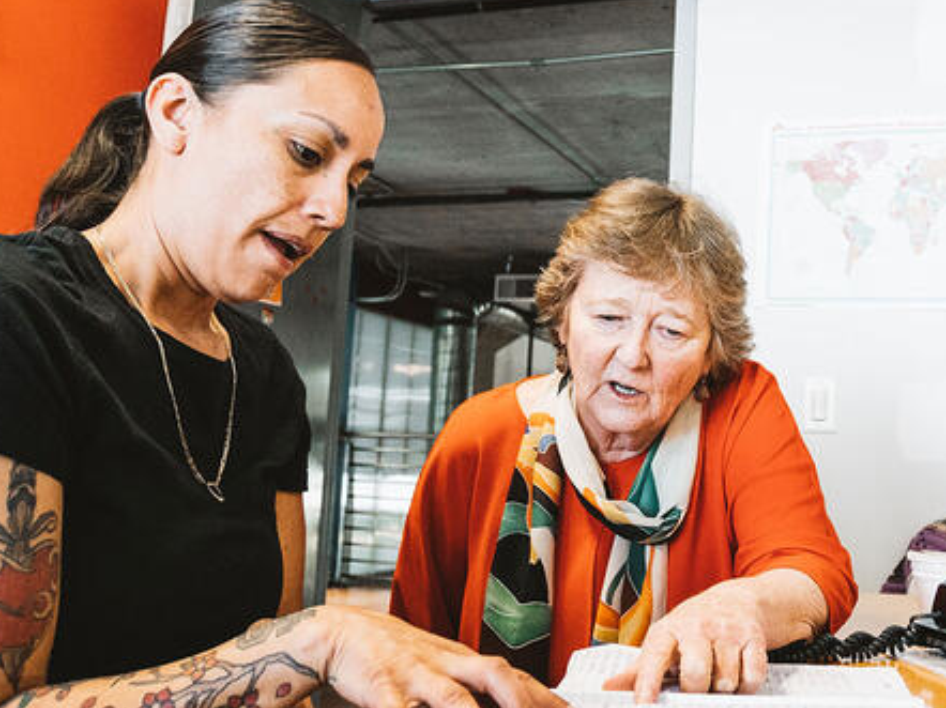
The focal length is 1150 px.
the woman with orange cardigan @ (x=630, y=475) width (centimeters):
43
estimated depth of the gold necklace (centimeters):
96
